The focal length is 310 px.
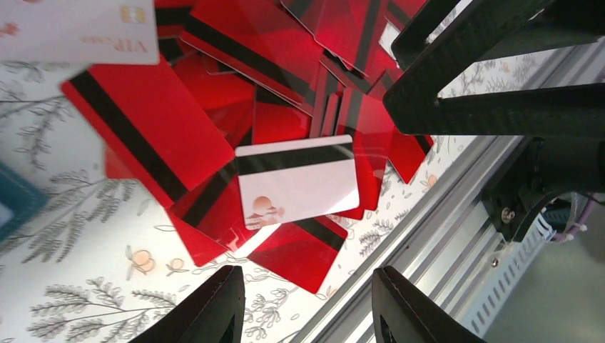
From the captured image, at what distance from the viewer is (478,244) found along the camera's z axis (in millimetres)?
309

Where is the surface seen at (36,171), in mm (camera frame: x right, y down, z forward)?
(-139, 1, 159)

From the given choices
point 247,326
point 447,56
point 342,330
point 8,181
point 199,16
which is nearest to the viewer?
point 447,56

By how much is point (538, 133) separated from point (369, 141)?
0.159 m

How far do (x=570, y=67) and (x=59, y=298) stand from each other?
0.570 metres

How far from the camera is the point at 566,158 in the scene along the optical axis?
30.1 centimetres

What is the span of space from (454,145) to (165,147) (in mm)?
257

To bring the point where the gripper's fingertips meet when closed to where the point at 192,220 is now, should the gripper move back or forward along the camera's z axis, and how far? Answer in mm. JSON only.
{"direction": "forward", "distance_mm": 94}

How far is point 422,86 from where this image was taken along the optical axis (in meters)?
0.089

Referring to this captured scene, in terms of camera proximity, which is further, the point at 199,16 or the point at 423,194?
the point at 423,194

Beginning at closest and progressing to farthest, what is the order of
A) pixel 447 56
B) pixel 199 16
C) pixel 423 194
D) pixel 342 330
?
pixel 447 56, pixel 199 16, pixel 342 330, pixel 423 194

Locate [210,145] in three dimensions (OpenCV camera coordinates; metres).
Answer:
(-0.058, -0.016, 0.192)

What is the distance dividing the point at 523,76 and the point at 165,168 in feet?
1.285

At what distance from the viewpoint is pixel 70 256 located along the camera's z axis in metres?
0.165

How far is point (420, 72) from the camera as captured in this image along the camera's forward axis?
0.285 ft

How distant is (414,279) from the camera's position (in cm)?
27.2

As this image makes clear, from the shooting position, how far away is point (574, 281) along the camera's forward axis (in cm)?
39.1

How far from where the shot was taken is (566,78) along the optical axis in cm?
39.4

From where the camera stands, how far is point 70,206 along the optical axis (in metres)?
0.165

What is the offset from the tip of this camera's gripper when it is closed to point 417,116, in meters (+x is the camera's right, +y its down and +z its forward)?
(0.033, -0.051, 0.001)

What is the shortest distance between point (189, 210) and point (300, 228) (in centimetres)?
7.8

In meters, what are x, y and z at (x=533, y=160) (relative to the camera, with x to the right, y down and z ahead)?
(0.246, -0.011, 0.327)

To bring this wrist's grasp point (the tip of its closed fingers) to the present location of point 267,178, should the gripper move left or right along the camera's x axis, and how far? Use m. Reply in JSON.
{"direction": "left", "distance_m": 0.026}

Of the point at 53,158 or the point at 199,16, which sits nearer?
the point at 53,158

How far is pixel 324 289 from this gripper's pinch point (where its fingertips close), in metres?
0.151

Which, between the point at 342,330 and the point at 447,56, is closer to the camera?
the point at 447,56

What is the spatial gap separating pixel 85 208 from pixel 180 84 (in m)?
0.087
